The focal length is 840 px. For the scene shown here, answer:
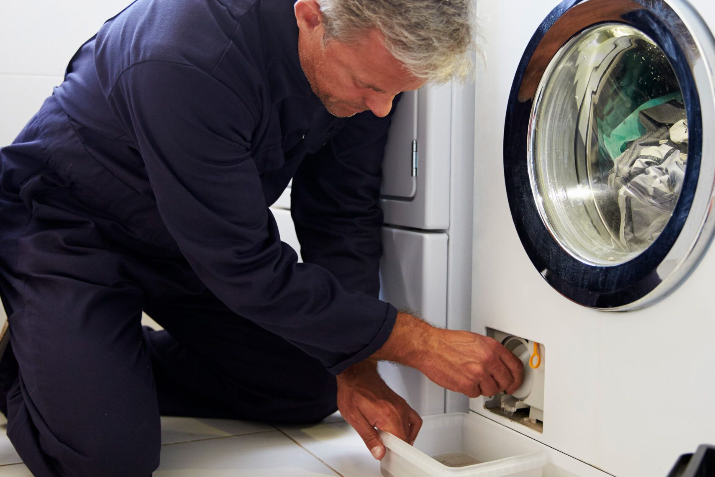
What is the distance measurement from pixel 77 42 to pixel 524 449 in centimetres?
144

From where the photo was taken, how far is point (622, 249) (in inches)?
47.7

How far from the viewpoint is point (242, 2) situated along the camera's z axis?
1.22 m

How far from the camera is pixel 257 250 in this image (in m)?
1.22

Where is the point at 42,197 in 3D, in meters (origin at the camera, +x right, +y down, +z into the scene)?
(-0.54, -0.07, 1.46)

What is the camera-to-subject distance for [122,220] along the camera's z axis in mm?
1450

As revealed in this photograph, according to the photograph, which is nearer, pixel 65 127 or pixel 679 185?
pixel 679 185

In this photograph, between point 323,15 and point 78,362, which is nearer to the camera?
point 323,15

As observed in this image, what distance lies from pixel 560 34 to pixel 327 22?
1.10ft

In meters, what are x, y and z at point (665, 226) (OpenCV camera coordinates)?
(0.38, -0.02, 1.04)

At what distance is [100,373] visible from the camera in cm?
138

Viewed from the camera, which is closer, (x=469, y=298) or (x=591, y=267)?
(x=591, y=267)

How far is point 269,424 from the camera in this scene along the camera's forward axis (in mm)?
1727

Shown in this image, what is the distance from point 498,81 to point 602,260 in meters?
0.35

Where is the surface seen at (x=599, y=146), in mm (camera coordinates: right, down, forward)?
(363, -138, 1253)

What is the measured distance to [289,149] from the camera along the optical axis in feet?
4.56

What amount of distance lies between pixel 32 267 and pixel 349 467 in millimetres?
636

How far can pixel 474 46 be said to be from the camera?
3.80ft

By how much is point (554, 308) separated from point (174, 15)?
0.69 meters

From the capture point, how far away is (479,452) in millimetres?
1466

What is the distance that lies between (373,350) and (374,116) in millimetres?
415
